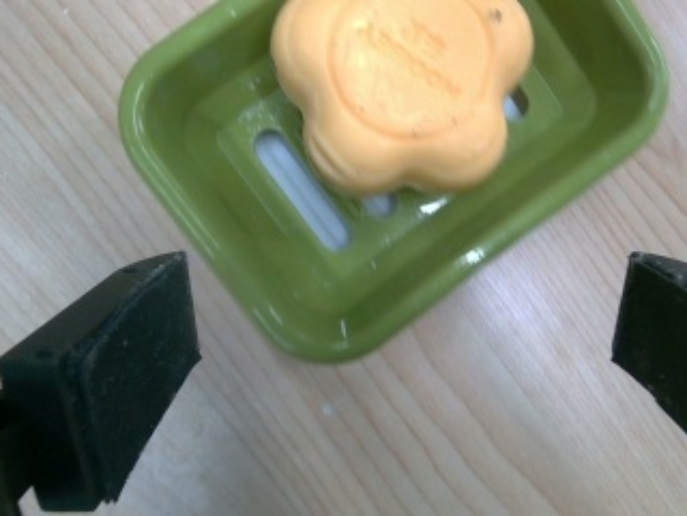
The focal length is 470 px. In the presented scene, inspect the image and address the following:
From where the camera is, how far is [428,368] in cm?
15.7

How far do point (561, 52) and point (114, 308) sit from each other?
0.440 ft

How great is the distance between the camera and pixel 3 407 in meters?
0.058

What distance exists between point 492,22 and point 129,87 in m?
0.085

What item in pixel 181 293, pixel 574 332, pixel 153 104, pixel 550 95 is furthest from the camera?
pixel 574 332

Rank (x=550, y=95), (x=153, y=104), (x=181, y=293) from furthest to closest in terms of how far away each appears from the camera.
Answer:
(x=550, y=95), (x=153, y=104), (x=181, y=293)

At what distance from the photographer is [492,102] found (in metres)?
0.105

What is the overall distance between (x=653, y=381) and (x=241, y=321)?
0.385 feet

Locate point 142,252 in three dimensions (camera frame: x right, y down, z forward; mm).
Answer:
(-63, -2, 152)

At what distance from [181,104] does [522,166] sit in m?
0.096

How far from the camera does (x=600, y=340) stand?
0.157m

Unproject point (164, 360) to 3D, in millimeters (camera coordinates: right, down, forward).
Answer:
(-29, 17, 78)

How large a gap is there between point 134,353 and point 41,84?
119 millimetres

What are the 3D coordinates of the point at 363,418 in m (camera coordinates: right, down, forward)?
(0.007, 0.054, 0.158)

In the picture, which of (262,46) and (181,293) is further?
(262,46)

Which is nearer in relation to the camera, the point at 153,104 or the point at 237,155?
the point at 153,104

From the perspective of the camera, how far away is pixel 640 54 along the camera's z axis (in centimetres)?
11.0

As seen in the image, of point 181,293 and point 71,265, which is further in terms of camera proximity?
point 71,265

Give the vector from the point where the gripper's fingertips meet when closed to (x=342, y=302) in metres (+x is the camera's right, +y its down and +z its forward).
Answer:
(-0.018, 0.007, 0.029)

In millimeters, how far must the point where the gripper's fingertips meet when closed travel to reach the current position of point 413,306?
9

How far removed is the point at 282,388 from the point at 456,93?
0.106m

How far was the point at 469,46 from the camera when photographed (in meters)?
0.104

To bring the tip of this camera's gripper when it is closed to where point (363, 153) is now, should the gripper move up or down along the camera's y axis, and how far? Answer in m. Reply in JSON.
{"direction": "up", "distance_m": 0.030}

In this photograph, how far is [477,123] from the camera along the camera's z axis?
0.340 feet

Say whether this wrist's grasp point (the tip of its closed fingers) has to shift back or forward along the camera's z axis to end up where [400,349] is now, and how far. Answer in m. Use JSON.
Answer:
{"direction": "forward", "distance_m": 0.046}

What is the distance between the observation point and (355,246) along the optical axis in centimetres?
14.5

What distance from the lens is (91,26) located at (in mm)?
147
